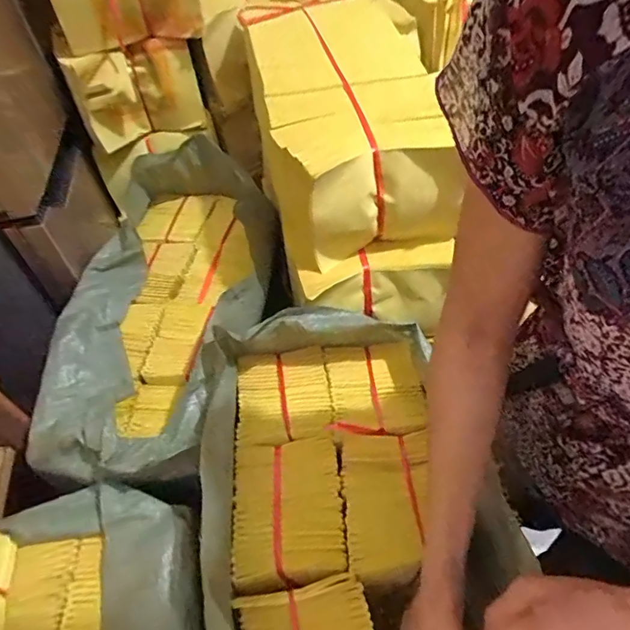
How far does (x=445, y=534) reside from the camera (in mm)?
396

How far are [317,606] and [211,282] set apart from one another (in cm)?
49.0

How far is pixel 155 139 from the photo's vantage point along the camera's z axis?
3.130 feet

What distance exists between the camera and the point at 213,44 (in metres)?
0.885

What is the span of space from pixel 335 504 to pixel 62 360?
1.343 feet

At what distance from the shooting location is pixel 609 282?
0.791ft

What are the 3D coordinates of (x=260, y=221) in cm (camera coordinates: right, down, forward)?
(-9.0, -15.4, 77.0)

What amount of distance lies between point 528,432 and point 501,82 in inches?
15.99

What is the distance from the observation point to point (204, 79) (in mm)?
1010

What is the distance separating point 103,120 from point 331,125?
498 millimetres

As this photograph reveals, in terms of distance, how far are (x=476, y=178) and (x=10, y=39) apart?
79.1 cm

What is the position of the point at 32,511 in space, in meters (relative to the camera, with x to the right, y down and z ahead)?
(-0.310, 0.217, 0.515)

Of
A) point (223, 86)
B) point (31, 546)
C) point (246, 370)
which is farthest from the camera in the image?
point (223, 86)

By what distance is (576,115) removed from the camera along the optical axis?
200mm

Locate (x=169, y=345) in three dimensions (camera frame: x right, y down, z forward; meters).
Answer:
(-0.210, 0.045, 0.676)

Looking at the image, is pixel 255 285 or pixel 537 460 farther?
pixel 255 285

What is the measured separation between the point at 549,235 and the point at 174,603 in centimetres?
44.7

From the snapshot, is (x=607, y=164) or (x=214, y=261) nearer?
(x=607, y=164)

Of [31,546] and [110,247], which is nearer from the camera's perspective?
[31,546]

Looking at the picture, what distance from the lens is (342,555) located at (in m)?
0.474

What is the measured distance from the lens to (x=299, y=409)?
58.8 centimetres

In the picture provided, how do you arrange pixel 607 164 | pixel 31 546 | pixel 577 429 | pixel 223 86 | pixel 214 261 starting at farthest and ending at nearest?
pixel 223 86 > pixel 214 261 > pixel 31 546 > pixel 577 429 > pixel 607 164

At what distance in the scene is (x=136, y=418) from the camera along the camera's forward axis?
59.8 cm
